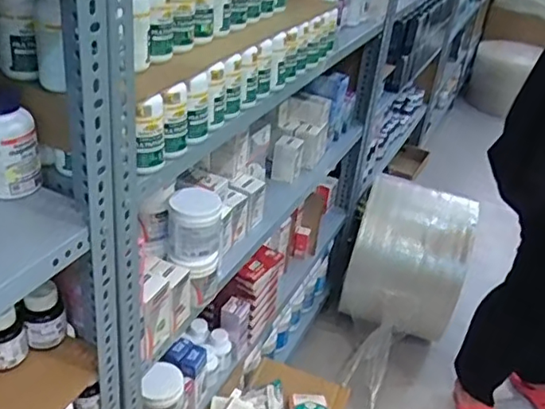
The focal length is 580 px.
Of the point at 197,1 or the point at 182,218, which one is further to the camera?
the point at 182,218

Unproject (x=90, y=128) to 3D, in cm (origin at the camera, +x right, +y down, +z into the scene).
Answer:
(-18.5, -7.7, 58.8)

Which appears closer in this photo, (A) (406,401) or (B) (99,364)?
(B) (99,364)

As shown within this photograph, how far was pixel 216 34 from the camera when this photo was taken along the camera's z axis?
905 millimetres

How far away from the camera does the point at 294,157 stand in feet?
4.639

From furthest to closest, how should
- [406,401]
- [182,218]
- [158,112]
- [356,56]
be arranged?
[406,401] > [356,56] > [182,218] > [158,112]

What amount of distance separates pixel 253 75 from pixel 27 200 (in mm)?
424

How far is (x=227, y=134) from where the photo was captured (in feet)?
3.900

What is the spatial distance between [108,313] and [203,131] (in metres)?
0.280

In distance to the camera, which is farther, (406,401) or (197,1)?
(406,401)

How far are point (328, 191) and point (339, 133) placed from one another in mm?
255

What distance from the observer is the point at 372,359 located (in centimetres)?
186.8

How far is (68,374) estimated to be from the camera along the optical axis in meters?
0.753

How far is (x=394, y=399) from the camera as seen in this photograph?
1776 millimetres

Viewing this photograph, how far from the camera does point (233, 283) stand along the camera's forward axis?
1.289 meters

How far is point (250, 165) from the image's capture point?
1.286 metres

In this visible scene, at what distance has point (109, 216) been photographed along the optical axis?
26.03 inches

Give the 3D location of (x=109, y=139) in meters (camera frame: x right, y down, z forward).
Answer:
(-0.174, -0.069, 0.618)

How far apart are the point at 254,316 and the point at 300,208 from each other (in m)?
0.383

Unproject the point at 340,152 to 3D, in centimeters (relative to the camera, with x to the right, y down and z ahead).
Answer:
(21.2, -16.3, 182.3)

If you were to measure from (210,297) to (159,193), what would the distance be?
0.199m

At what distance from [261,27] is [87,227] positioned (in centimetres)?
55.1

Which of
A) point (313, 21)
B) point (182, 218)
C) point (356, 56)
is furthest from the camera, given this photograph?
point (356, 56)
